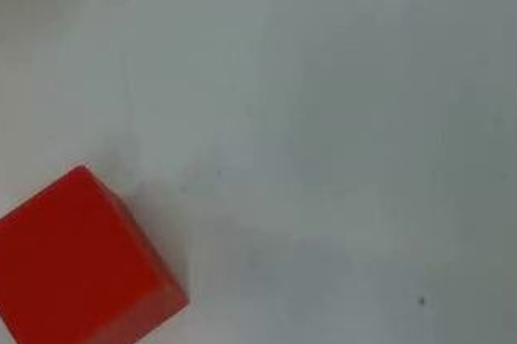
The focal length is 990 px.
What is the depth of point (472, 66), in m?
0.388
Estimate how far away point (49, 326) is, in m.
0.316
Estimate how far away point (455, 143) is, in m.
0.380
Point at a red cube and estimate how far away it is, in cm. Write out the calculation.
Position in the image: (72, 272)
Edges: (34, 195), (134, 341)
Size in the image = sqrt((134 - 34)**2 + (341 - 195)**2) = 177 px
Real size ~ 6.1 cm
Depth = focal length * real size / size in the image = 990 * 6.1 / 177 = 34.1 cm
